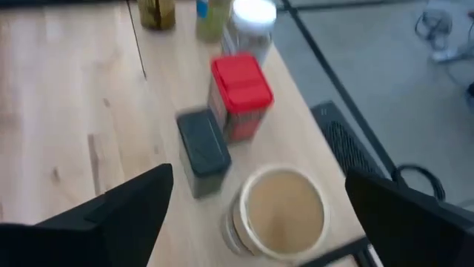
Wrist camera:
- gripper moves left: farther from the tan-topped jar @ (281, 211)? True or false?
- True
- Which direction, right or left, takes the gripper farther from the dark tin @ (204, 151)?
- Right
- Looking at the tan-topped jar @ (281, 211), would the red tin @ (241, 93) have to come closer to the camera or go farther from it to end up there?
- Closer
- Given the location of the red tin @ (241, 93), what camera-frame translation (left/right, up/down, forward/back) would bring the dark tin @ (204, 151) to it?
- Right by 1.1 in / up by 2.0 in / forward by 1.3 in
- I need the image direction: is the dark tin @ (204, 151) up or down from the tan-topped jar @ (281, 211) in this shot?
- Up
